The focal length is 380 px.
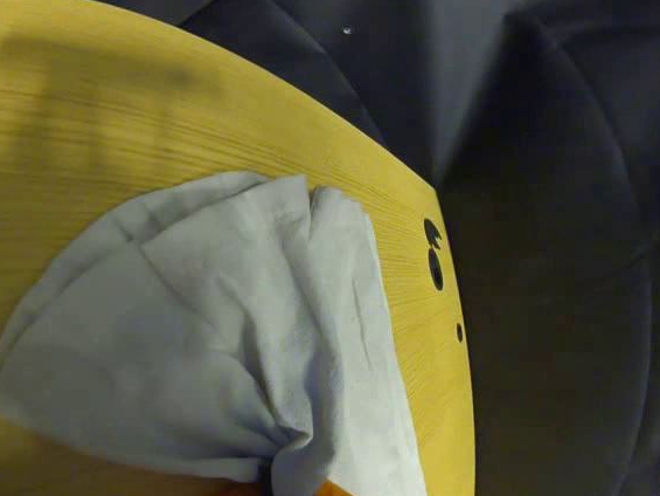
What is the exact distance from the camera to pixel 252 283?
13.9 centimetres

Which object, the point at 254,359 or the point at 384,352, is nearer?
the point at 254,359

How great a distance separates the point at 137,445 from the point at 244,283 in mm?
76

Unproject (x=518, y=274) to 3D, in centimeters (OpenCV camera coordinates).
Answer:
(28.0, 3.3, 50.7)

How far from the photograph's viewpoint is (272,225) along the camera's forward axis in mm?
165

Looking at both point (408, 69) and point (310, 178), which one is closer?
point (310, 178)

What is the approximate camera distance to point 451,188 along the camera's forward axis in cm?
60.1

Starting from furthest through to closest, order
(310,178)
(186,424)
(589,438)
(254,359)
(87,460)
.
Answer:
(589,438) → (310,178) → (254,359) → (186,424) → (87,460)

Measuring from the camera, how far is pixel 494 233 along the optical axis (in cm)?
54.0

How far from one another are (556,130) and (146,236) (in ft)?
1.762

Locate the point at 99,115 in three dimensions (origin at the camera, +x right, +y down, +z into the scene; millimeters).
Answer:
(-78, -58, 108)

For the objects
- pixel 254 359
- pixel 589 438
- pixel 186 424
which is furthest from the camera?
pixel 589 438

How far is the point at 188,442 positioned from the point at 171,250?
0.241ft

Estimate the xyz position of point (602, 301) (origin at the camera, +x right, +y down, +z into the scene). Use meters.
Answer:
(0.365, 0.059, 0.399)

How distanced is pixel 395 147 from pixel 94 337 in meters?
0.592

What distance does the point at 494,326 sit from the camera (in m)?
0.535

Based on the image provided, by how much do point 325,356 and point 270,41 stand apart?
0.517 meters

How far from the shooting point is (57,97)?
0.305 ft

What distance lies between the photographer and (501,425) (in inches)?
19.73

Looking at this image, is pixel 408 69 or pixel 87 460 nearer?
pixel 87 460

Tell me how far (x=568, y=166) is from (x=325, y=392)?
0.484 meters

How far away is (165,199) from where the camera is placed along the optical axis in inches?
4.91

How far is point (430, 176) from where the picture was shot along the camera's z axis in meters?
0.627
